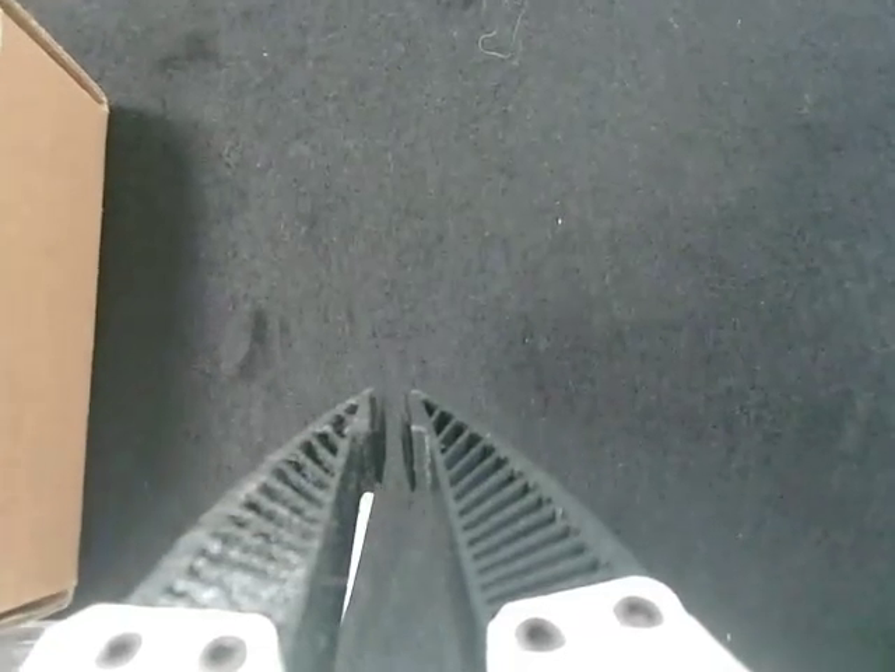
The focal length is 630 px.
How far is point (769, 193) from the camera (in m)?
0.185
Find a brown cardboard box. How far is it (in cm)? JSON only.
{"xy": [53, 111], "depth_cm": 17.2}
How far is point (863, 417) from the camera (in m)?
0.172
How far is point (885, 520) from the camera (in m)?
0.166
